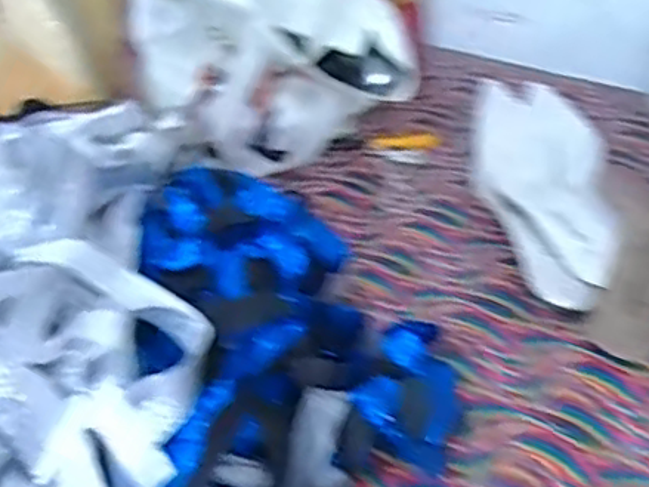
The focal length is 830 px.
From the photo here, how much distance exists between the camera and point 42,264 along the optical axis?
0.541m

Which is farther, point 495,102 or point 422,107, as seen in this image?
point 422,107

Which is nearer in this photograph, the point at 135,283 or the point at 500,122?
the point at 135,283

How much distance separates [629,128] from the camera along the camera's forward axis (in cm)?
89.9

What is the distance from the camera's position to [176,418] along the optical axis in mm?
516

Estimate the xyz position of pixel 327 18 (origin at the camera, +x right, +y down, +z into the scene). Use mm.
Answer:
(3, -242, 884)

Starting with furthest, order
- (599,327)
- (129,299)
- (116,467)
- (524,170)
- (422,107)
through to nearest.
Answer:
1. (422,107)
2. (524,170)
3. (599,327)
4. (129,299)
5. (116,467)

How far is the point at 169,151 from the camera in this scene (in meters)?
0.737

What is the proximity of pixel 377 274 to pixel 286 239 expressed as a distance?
0.099 meters

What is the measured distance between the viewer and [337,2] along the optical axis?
88.0cm

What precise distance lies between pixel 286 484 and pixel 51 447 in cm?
15.6

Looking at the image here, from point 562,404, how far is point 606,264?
5.69 inches

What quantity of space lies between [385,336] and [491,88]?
0.349 metres

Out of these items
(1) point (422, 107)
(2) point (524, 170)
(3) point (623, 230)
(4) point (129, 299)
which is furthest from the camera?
(1) point (422, 107)

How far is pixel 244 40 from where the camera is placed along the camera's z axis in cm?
77.9

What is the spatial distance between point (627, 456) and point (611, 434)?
2.0 centimetres

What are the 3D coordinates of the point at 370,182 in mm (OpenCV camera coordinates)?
(47, -63, 853)

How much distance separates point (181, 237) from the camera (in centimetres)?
66.0

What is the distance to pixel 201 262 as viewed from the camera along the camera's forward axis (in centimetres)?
64.5

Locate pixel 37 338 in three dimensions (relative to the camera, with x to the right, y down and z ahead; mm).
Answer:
(-183, 60, 529)

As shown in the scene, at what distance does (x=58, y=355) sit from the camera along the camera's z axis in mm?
535

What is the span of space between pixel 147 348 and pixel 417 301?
0.233 meters

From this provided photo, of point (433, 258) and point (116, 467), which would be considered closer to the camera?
point (116, 467)
